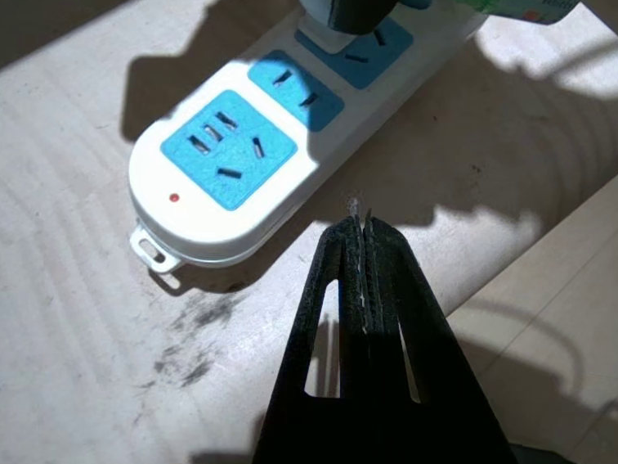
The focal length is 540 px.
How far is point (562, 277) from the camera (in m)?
1.088
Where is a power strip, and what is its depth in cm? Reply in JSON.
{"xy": [231, 162], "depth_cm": 17.3}
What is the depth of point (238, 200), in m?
0.171
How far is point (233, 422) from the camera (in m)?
0.220
